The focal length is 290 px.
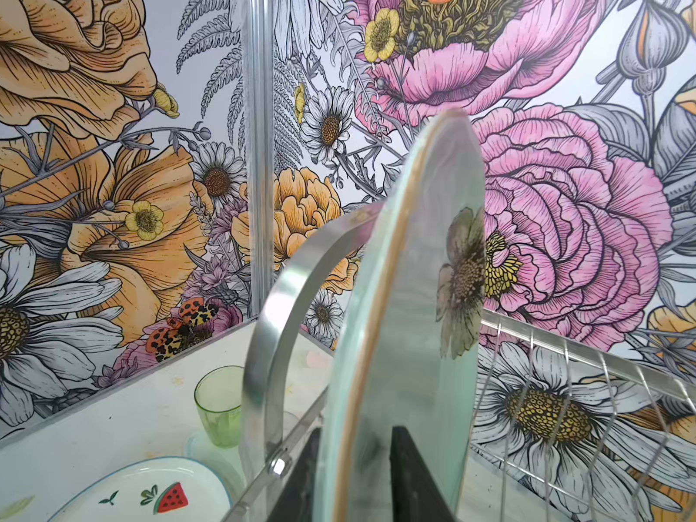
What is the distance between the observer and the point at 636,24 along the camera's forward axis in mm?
282

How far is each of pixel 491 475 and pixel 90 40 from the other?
0.83 meters

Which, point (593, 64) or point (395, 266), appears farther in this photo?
point (593, 64)

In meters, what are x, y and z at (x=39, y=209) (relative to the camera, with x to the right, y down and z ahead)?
(-0.423, -0.066, 0.423)

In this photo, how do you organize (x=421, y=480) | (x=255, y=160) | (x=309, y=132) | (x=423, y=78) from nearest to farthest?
(x=421, y=480)
(x=423, y=78)
(x=309, y=132)
(x=255, y=160)

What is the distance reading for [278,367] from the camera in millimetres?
109

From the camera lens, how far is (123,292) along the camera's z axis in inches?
21.10

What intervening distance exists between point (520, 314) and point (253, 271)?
1.937ft

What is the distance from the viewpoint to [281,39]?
557 mm

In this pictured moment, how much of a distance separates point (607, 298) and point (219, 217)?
2.171ft

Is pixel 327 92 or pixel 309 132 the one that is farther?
pixel 309 132

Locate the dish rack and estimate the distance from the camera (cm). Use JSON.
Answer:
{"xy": [266, 361], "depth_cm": 10.7}

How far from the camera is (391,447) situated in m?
0.08

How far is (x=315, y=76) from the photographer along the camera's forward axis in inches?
20.84

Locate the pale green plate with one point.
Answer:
[401,316]

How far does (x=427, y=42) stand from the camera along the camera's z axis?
402mm

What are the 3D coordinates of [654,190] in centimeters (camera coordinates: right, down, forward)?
(31.6, -6.8, 29.4)

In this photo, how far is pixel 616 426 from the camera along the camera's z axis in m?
0.35

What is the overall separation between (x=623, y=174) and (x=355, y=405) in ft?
1.29
